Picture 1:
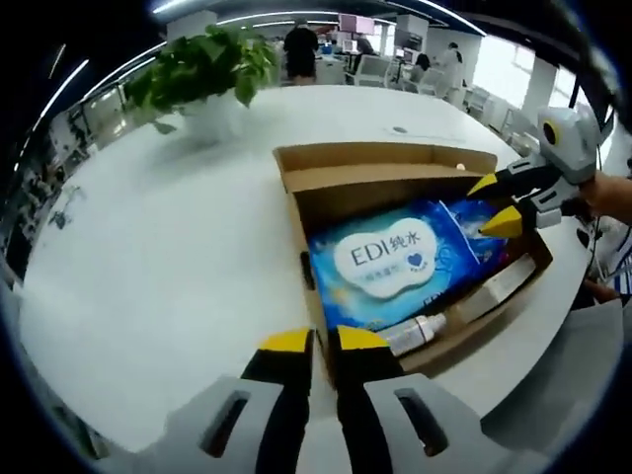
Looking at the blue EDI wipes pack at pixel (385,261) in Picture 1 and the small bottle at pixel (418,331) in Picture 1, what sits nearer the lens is the small bottle.
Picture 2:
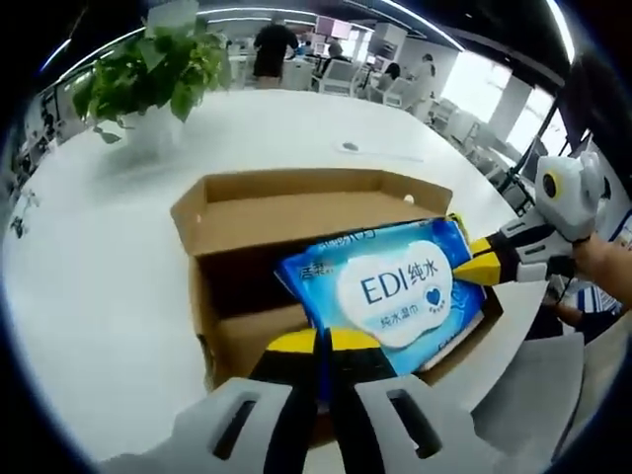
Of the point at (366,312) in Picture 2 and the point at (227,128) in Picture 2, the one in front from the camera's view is the point at (366,312) in Picture 2.
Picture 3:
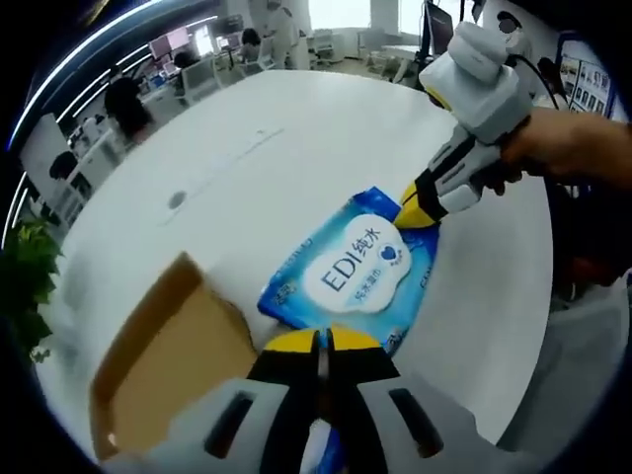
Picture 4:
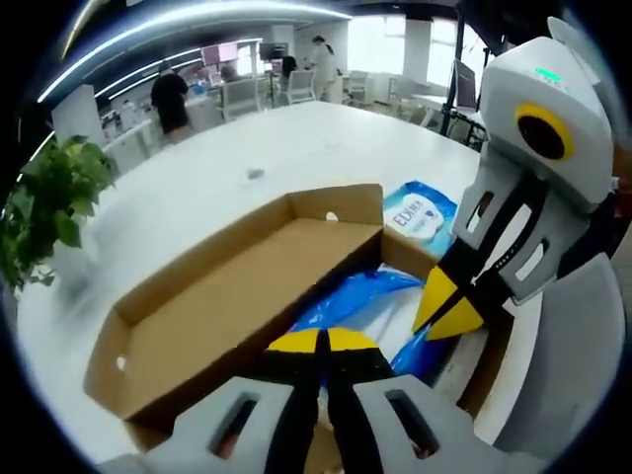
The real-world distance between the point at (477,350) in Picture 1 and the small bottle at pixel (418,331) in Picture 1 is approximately 4.2 inches.
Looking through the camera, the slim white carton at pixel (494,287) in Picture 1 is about 5.8 inches away.
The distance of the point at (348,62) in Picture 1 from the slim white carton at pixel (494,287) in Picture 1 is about 124.4 inches.
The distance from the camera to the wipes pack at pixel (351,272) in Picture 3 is 6.8 inches.
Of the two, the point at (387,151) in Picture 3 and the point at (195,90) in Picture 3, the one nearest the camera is the point at (387,151) in Picture 3.
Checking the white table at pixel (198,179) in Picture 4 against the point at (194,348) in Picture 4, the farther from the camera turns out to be the white table at pixel (198,179) in Picture 4.
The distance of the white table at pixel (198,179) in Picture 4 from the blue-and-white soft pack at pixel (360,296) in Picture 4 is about 18.2 inches.
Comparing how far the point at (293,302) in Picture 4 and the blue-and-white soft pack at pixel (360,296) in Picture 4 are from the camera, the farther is the blue-and-white soft pack at pixel (360,296) in Picture 4.
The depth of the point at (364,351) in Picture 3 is 3.0 inches.
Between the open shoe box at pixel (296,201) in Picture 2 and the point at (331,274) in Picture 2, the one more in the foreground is the point at (331,274) in Picture 2.
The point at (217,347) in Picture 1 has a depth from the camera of 6.6 inches.
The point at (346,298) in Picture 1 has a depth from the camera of 7.0 inches.
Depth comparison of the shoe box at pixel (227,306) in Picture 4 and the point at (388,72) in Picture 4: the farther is the point at (388,72) in Picture 4.
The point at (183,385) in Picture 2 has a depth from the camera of 5.2 inches.
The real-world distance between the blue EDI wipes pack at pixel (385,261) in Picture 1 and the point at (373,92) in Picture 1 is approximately 35.9 inches.
